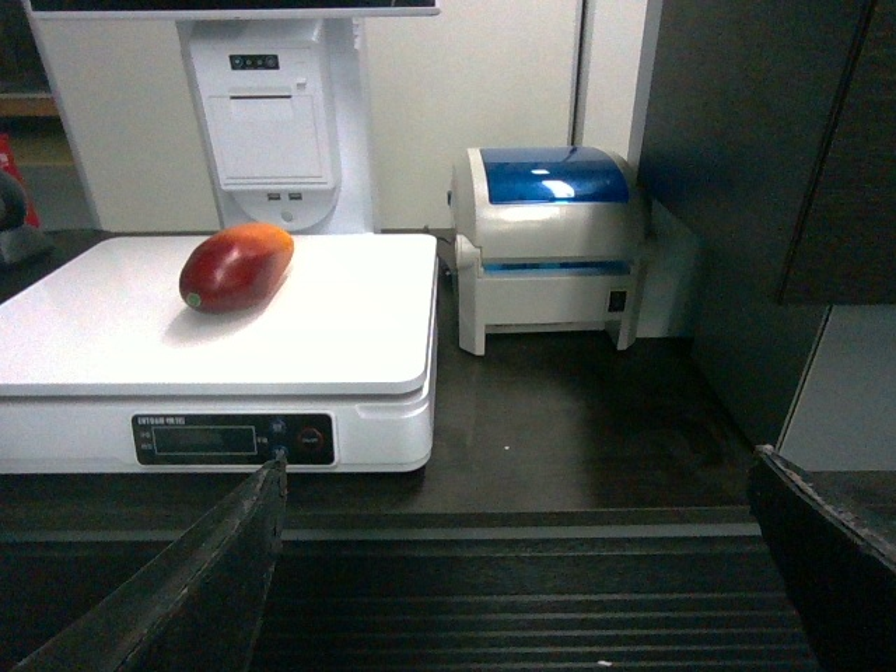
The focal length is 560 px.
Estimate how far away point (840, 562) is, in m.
0.077
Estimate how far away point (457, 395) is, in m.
0.497
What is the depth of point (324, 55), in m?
0.556
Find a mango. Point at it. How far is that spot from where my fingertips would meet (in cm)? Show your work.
Where the fingertips would meet: pixel (507, 473), depth ~ 10.1 cm
Mango: pixel (234, 272), depth ~ 40.7 cm
Ahead = object depth - fingertip depth = 40.7 - 10.1 = 30.6 cm
Right of the fingertips ~ -17.0 cm
Down from the fingertips ~ -7.7 cm
Total distance = sqrt(ahead**2 + right**2 + down**2) = sqrt(30.6**2 + (-17.0)**2 + (-7.7)**2) = 35.8 cm
